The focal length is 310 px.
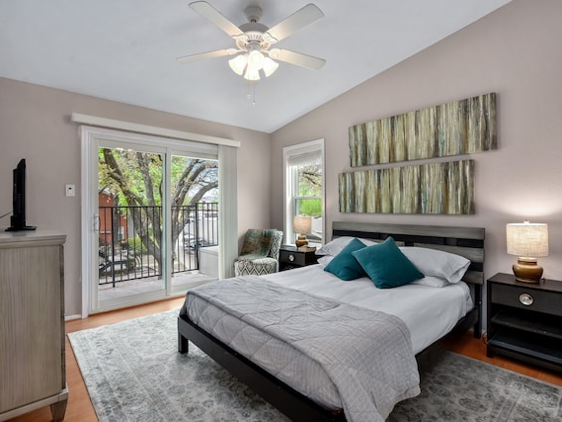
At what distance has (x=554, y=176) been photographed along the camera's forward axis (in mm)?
2598

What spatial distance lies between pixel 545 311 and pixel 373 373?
66.9 inches

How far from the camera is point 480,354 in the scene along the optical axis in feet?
8.63

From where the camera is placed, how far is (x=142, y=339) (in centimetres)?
282

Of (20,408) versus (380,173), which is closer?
(20,408)

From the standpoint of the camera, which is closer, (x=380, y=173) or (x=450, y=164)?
(x=450, y=164)

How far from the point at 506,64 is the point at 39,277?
12.9 ft

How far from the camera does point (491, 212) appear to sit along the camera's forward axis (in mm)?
2920

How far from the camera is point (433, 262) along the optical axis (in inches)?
110

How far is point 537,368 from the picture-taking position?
94.1 inches

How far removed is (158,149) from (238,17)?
2.03 metres

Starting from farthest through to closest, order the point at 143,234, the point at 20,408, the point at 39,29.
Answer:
the point at 143,234
the point at 39,29
the point at 20,408

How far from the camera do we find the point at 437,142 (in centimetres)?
320

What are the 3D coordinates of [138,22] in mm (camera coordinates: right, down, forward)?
(-1150, -1524, 2450)

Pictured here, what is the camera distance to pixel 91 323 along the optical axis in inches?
126

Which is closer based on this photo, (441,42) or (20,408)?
(20,408)

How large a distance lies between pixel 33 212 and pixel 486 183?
4.41 meters

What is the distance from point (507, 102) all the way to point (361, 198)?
1644 millimetres

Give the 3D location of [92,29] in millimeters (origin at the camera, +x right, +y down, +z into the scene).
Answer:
(-1543, -1486, 2466)

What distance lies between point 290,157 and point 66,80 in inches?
117

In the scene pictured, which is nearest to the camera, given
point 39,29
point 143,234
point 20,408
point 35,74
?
point 20,408

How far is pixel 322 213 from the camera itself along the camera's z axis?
14.3 ft

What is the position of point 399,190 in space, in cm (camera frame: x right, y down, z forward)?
(132, -23, 348)
